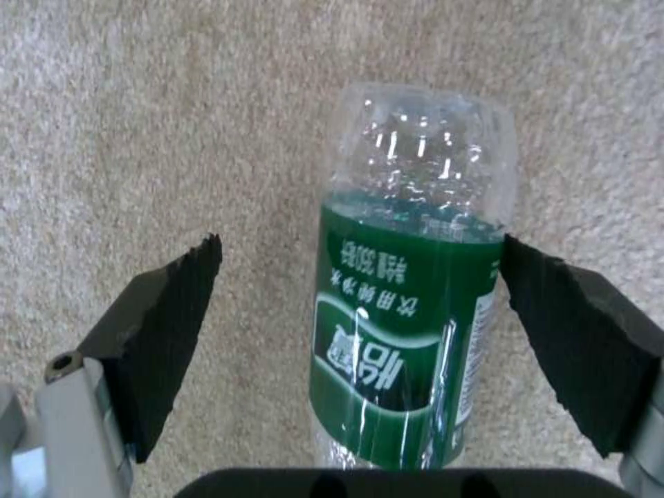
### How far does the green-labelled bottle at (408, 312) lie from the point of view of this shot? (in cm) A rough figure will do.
10 cm

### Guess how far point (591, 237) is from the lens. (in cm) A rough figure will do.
14 cm

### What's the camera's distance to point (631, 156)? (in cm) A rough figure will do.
13 cm

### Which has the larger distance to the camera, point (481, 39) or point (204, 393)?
Point (204, 393)

